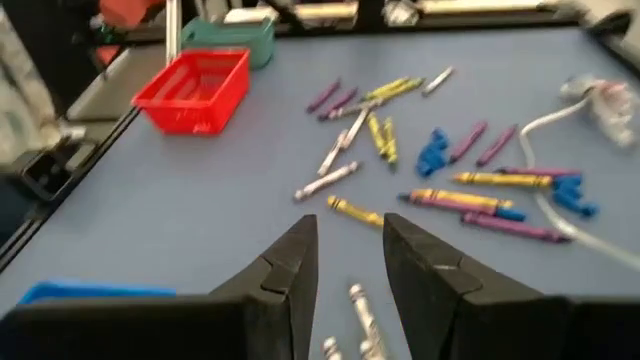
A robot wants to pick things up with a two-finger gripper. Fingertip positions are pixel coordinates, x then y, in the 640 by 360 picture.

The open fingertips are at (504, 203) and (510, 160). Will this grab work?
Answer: Yes

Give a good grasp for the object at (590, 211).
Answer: [[519, 197], [524, 167]]

